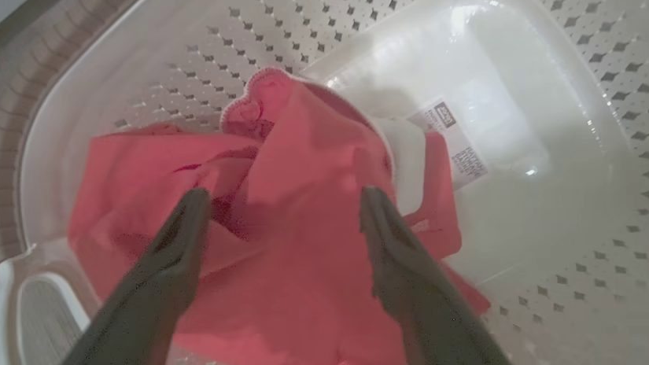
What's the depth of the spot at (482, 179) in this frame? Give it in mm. about 258 mm
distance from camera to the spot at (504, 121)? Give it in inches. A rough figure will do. about 10 in
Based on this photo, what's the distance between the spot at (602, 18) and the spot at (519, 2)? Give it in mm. about 43 mm
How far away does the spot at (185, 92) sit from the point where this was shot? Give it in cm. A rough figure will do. about 18 cm
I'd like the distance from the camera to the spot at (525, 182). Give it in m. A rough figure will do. about 0.25 m
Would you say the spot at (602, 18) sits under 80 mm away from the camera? no
